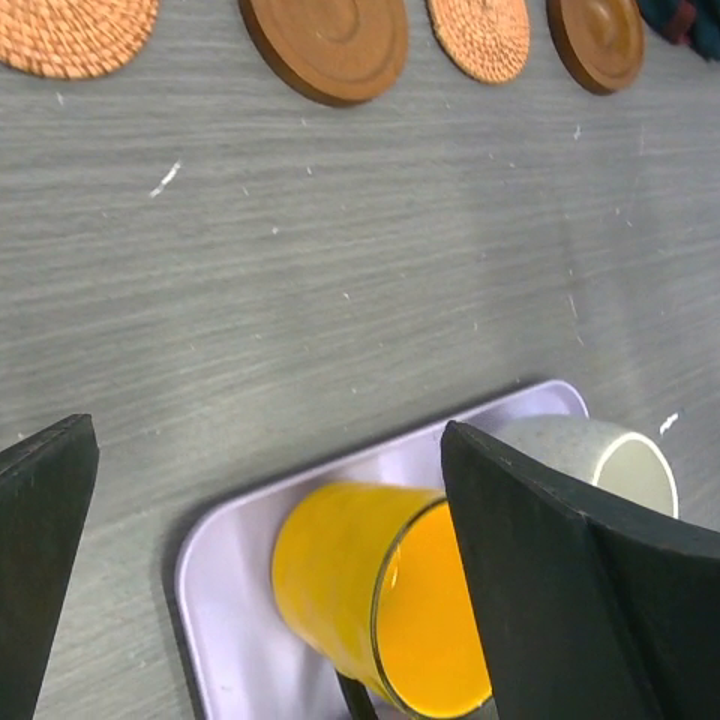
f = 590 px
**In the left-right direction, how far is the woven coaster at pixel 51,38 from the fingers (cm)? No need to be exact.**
Left: 10 cm

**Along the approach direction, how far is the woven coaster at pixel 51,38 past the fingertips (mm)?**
Roughly 184 mm

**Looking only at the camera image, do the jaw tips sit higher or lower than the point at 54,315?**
Lower

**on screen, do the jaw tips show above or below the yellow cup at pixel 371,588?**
Above

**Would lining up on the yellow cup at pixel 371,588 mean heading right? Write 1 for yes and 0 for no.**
1

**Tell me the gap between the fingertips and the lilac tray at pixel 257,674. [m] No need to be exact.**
Roughly 0.18 m

